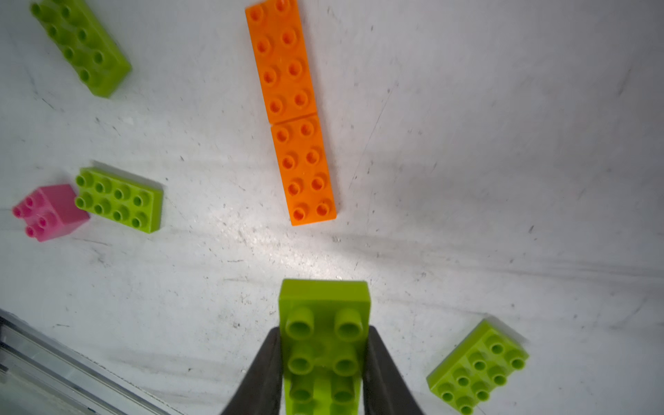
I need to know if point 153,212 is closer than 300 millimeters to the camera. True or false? true
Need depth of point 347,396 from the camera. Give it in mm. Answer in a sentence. The camera sees point 347,396 at a depth of 88 millimeters.
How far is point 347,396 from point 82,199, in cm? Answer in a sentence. The 3D distance between point 347,396 and point 82,199 comes to 22.7 centimeters.
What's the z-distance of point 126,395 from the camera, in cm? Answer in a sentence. The depth of point 126,395 is 22.7 centimeters.
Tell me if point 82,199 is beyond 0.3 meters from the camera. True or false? false
